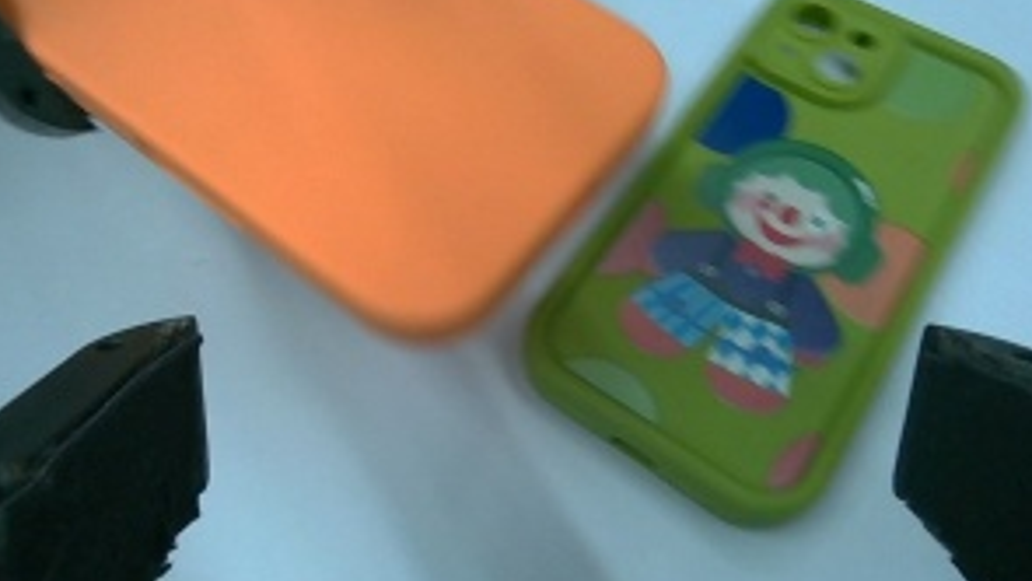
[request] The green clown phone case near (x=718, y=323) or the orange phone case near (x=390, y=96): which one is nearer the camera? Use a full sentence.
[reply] Between the green clown phone case near (x=718, y=323) and the orange phone case near (x=390, y=96), the one closer to the camera is the orange phone case.
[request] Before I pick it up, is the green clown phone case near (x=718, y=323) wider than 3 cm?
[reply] yes
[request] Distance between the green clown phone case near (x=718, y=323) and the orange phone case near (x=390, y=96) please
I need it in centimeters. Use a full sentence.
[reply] Measured point to point, the green clown phone case near (x=718, y=323) and the orange phone case near (x=390, y=96) are 9.7 cm apart.
